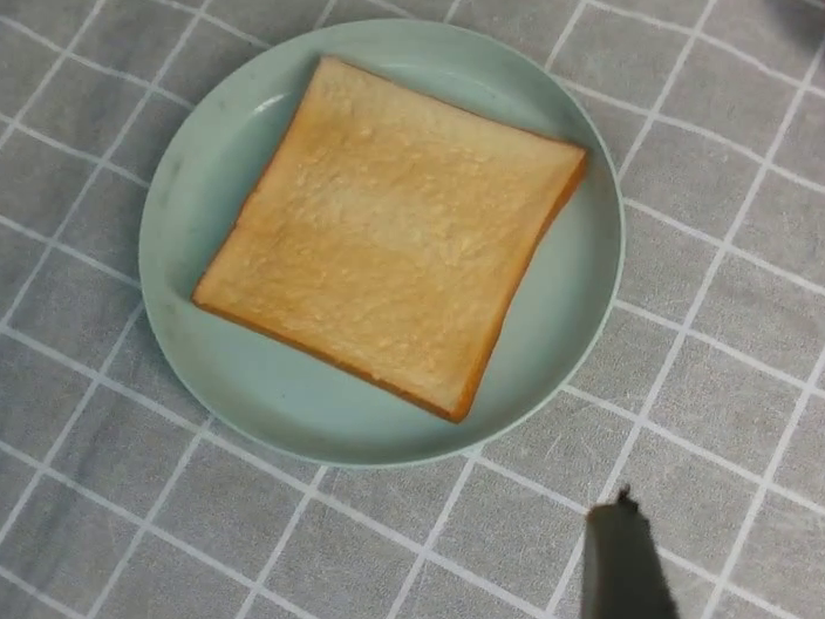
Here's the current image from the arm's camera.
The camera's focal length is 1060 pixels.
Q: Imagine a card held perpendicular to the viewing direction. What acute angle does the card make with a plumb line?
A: Approximately 70 deg
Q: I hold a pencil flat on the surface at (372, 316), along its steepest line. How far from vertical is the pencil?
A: Approximately 71 deg
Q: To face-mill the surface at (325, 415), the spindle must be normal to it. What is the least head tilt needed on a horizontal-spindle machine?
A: Approximately 83 deg
